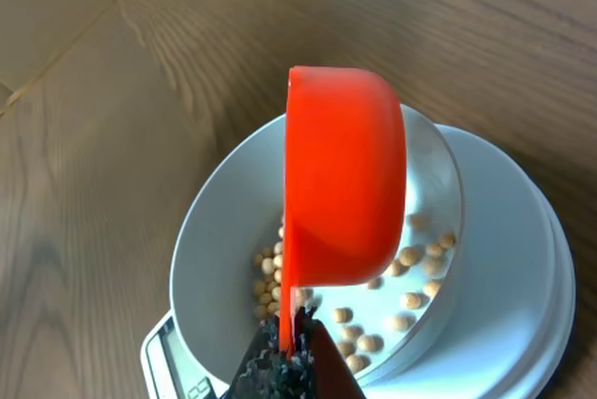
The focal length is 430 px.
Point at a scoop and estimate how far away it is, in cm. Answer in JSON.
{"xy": [345, 151], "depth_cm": 9.9}
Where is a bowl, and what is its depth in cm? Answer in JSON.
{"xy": [231, 226], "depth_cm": 20.4}
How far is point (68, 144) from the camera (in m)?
0.551
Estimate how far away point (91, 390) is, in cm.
29.8
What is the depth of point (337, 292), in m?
0.182
